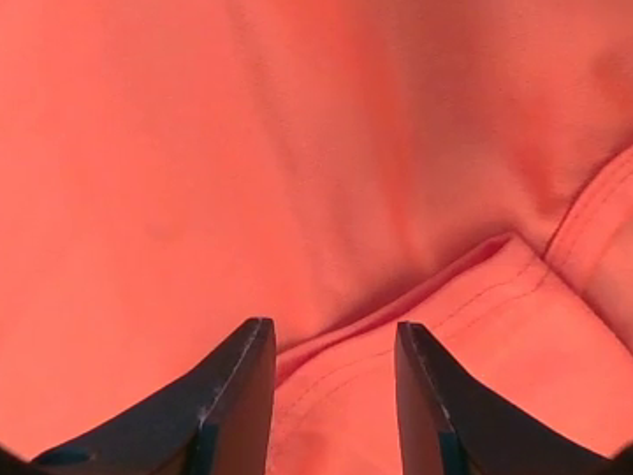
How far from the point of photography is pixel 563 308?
18.3cm

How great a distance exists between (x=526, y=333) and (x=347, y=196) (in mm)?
63

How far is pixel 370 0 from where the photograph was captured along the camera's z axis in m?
0.169

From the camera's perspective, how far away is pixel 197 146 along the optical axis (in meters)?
0.200

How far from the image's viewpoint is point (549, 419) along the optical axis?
0.661ft

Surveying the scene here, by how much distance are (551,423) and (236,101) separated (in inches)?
5.17

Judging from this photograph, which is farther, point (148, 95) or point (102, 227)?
point (102, 227)

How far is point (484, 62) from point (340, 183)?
5.1 centimetres

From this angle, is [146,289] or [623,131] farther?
[146,289]

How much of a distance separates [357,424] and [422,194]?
3.32 inches

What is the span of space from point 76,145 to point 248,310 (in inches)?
2.87

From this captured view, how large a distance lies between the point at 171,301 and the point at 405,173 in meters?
0.091

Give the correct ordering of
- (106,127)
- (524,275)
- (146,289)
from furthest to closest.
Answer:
(146,289) → (106,127) → (524,275)

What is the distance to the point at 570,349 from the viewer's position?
0.189 meters

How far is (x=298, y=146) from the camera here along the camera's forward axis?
0.191 metres

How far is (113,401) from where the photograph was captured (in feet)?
0.839

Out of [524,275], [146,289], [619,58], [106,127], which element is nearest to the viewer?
[619,58]

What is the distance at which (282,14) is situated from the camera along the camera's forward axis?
17.7cm

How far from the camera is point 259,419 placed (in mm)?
119

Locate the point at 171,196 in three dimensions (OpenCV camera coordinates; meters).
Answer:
(-0.044, -0.012, 0.210)

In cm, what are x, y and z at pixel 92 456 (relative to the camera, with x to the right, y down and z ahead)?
(-2.3, 2.3, 7.2)

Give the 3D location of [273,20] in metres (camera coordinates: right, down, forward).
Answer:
(-0.011, -0.056, 0.178)
